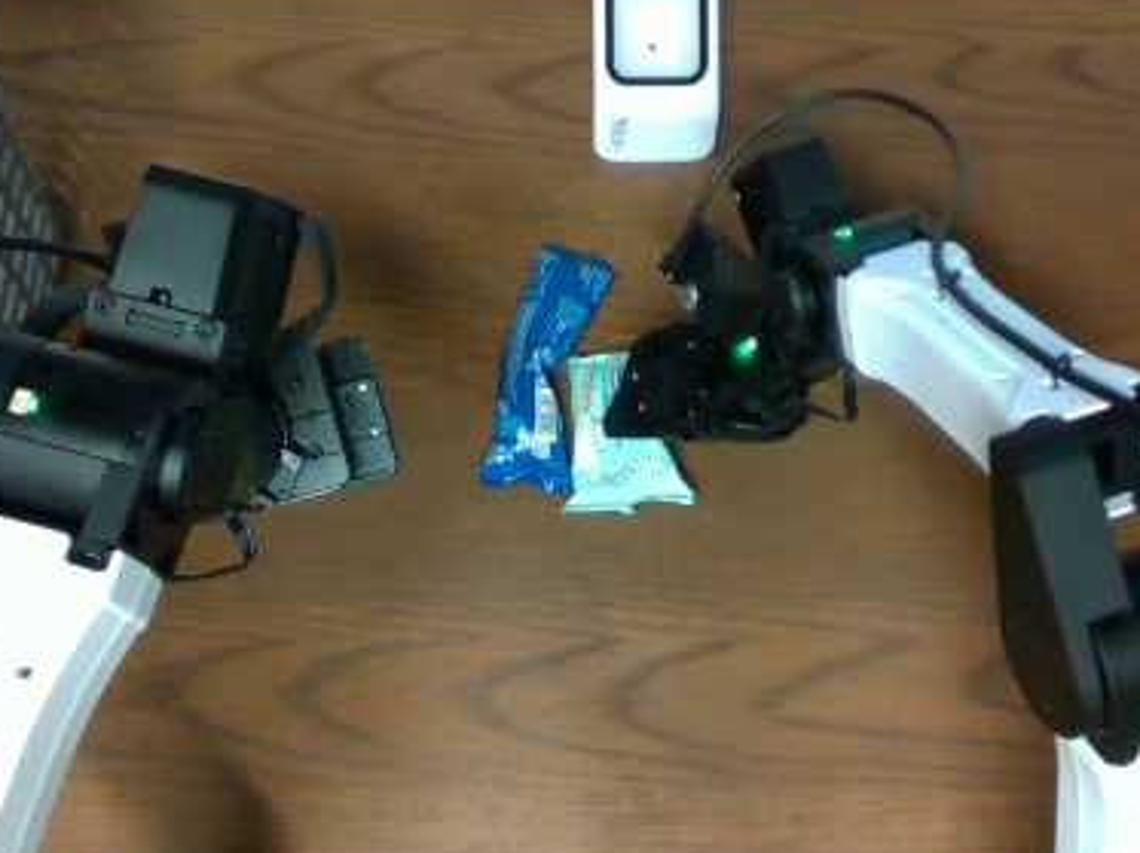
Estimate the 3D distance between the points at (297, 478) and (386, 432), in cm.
4.6
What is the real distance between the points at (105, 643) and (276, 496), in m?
0.18
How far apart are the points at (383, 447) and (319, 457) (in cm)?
3.2
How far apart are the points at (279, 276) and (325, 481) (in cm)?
11.9
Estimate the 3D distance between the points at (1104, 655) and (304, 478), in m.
0.34
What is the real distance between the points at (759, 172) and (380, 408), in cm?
29.6
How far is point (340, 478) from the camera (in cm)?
61.2
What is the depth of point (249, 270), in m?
0.51
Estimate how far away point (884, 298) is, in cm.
66.3
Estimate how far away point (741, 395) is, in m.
0.84
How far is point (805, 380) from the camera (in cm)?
83.1
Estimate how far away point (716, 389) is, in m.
0.85
